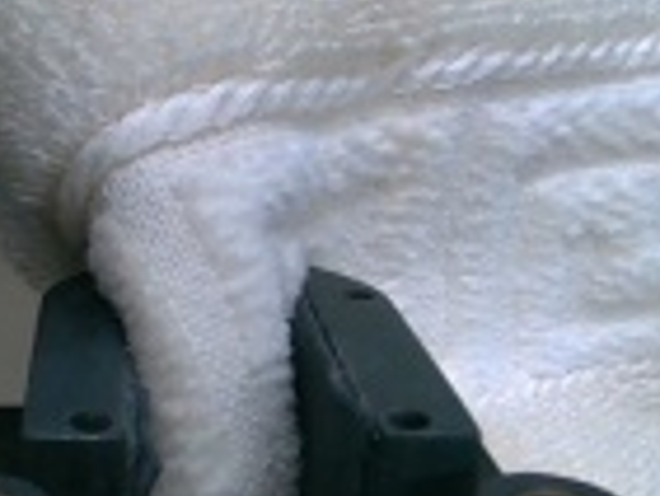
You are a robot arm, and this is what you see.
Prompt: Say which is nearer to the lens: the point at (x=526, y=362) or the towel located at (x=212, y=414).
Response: the towel located at (x=212, y=414)

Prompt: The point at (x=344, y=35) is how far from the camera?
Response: 4.1in

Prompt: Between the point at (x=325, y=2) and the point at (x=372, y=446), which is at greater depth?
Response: the point at (x=325, y=2)

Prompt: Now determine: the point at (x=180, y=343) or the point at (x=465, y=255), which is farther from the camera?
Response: the point at (x=465, y=255)

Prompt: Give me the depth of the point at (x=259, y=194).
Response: 3.8in

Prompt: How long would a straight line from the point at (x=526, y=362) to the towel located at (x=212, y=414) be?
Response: 1.7in

